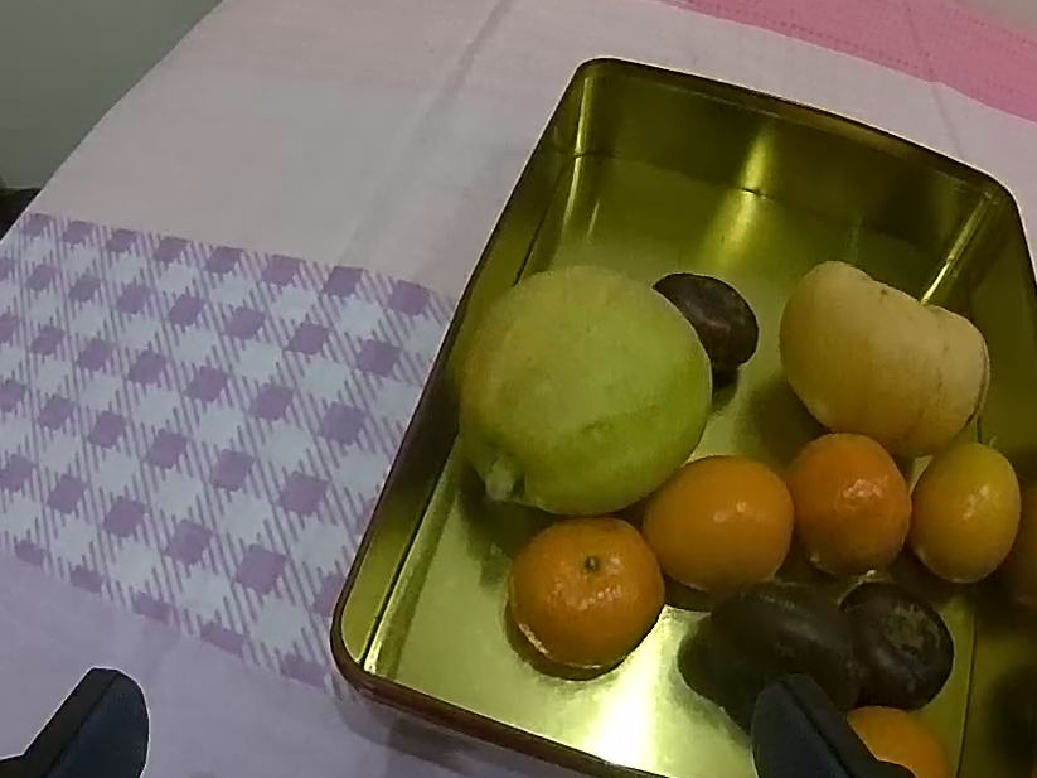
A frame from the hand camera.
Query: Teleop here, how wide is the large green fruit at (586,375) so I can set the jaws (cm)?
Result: 6.1 cm
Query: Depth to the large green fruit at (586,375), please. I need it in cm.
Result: 17.3 cm
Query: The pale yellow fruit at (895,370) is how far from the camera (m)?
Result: 0.181 m
